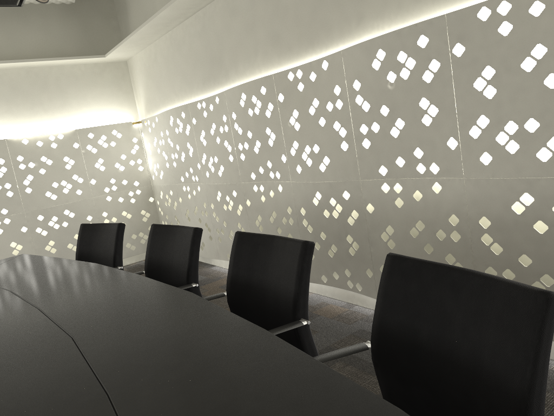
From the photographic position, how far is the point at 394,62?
210 cm

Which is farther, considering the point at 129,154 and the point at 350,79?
the point at 129,154

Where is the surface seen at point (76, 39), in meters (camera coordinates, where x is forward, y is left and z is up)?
(4.58, 1.91, 1.60)

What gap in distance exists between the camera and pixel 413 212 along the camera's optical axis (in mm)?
2245

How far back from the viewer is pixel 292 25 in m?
2.71

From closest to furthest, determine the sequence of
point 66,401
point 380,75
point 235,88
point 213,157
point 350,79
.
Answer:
point 66,401
point 380,75
point 350,79
point 235,88
point 213,157

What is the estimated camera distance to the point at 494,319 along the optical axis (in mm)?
853

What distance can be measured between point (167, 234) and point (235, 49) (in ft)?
5.33

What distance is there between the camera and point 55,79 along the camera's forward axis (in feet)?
14.7

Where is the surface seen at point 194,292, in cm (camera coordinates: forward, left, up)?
(193, 33, -34)

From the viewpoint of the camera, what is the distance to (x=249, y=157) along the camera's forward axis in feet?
10.8

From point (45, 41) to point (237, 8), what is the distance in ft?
7.60

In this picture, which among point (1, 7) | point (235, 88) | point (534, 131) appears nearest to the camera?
point (534, 131)

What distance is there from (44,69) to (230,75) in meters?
2.14

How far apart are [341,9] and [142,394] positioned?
209 centimetres

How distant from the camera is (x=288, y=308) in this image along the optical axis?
141 centimetres

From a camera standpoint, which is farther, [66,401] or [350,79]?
[350,79]

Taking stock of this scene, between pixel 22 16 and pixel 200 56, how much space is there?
1.93 metres

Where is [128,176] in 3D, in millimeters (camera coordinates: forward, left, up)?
(4775, 1478, 315)

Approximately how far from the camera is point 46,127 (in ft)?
14.6

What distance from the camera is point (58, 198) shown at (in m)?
4.38

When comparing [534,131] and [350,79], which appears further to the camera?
[350,79]

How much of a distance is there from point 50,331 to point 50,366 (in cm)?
26
